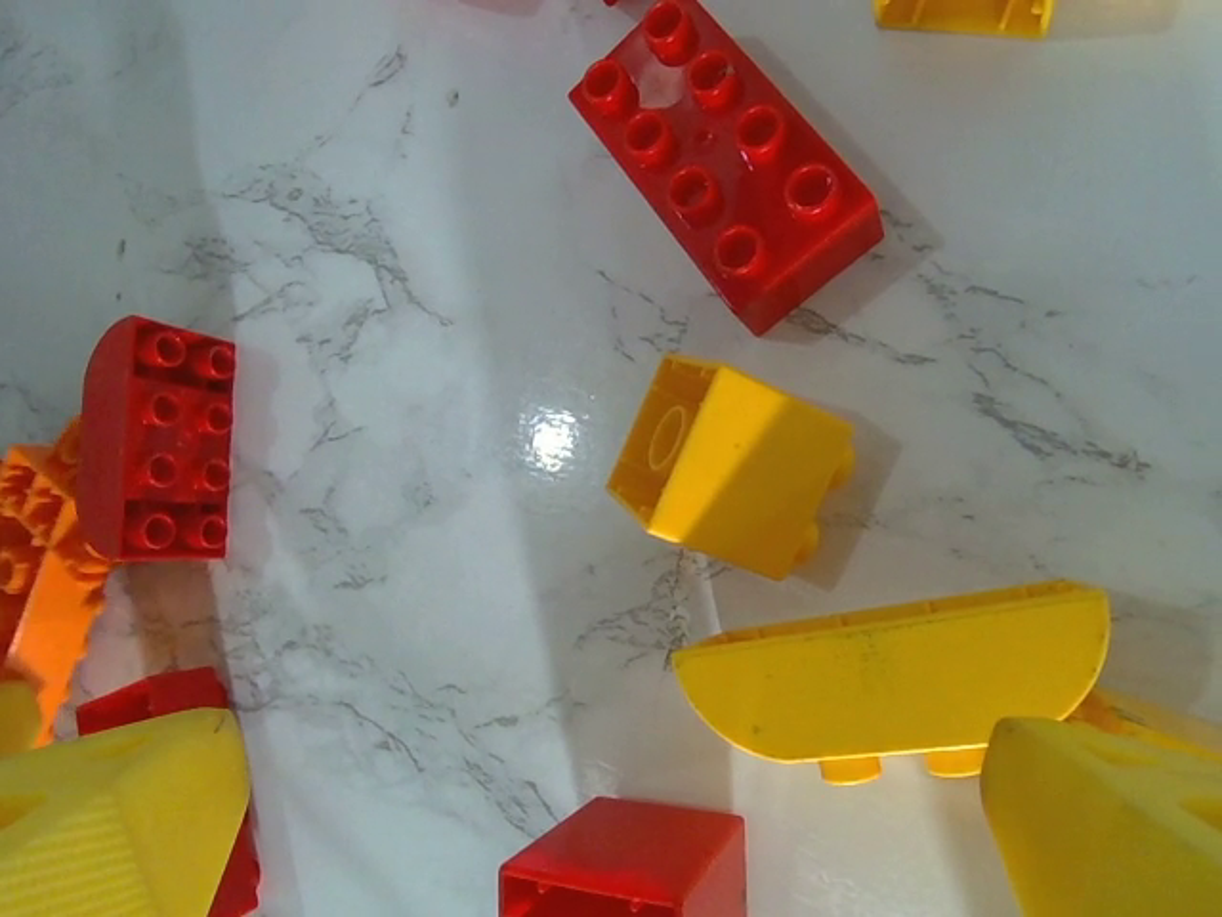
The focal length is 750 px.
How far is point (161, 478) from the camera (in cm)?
19.9
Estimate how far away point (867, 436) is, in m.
0.145
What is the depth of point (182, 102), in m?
0.243
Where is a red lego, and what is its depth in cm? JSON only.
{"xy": [753, 191], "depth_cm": 13.8}
